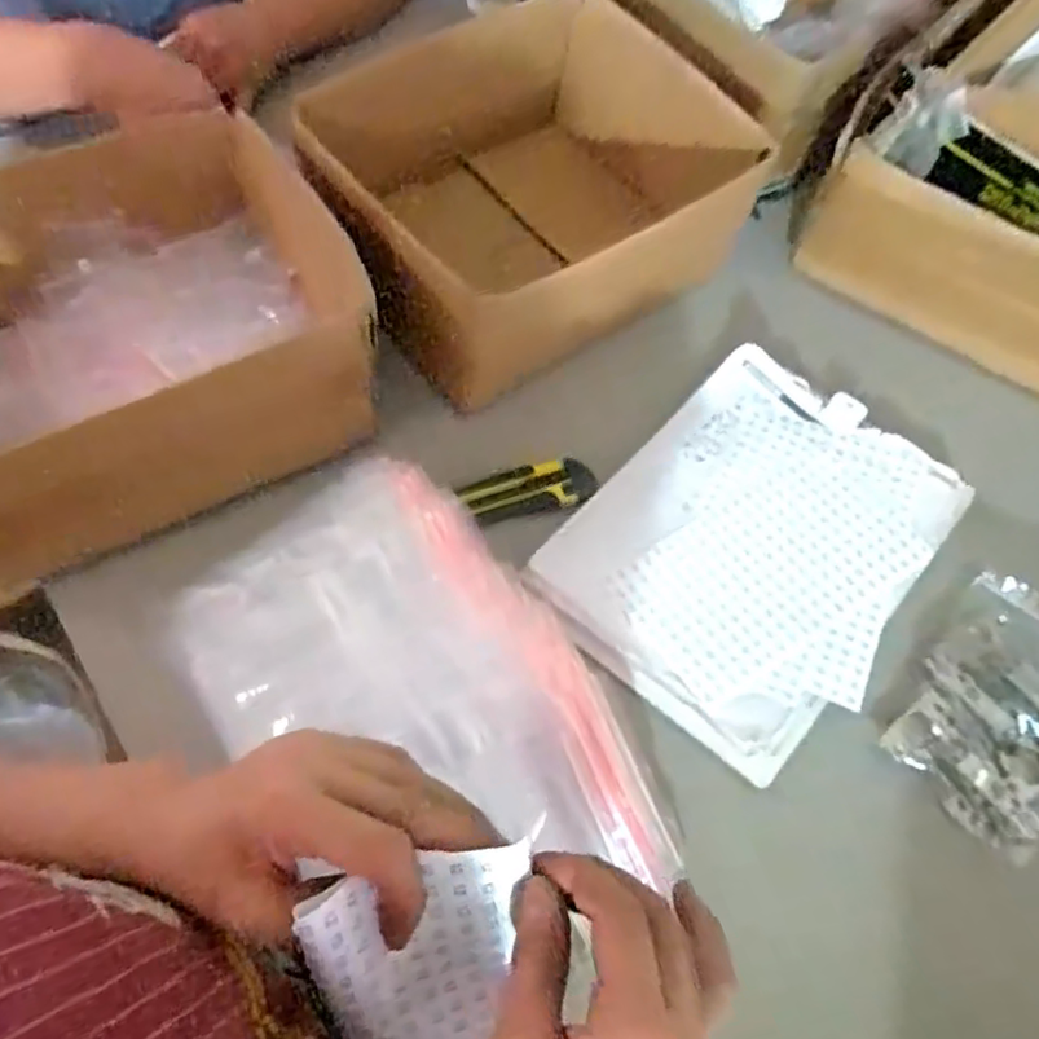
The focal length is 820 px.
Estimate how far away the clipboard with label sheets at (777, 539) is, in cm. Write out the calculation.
Edge pixels: (866, 408), (632, 689)
True size ≈ 28.3 cm
Size in the image = √((866 − 632)² + (689 − 408)²) = 366 px
Distance = focal length × true size / size in the image = 820 × 28.3 / 366 = 63.4 cm
